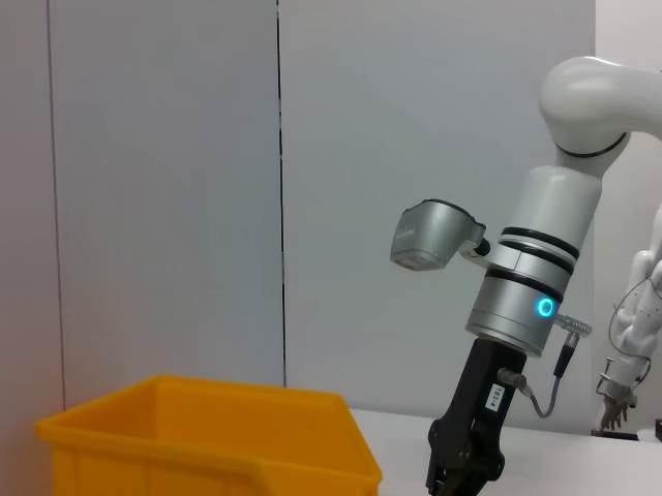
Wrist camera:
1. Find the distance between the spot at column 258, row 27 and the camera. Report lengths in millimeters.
821 mm.
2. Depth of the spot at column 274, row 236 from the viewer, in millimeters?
870 mm.
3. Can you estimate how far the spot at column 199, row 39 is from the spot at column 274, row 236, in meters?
0.282 m.
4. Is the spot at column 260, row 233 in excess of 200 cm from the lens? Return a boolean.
False
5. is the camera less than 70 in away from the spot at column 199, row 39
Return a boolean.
True
